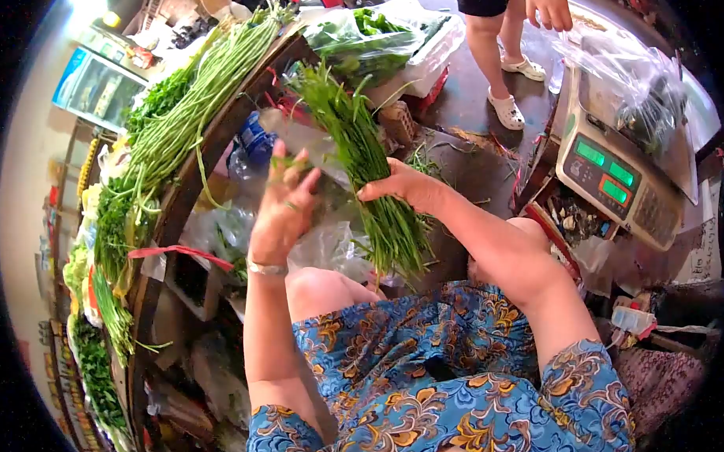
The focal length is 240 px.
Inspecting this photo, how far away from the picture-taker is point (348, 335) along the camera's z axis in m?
0.44

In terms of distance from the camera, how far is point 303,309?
0.43m

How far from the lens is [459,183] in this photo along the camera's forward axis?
2.654 ft

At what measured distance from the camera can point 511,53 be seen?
776 millimetres

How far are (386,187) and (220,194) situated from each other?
1.05 m

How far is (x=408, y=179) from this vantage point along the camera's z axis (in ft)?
1.04

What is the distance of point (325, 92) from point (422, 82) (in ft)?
2.54

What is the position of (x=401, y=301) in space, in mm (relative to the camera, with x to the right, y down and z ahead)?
(104, 202, 616)

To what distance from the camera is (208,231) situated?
87.4 cm

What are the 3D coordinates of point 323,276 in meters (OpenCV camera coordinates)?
(-0.078, 0.101, 0.478)

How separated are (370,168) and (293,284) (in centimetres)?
28.0

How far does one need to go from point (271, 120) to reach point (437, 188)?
1.397 ft

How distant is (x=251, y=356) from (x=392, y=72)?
2.790 feet

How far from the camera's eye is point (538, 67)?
2.492 feet

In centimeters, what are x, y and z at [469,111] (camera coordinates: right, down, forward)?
(50.4, -53.9, 96.6)

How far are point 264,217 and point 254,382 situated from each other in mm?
242

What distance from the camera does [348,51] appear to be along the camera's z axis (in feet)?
1.91

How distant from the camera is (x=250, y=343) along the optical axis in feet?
0.96
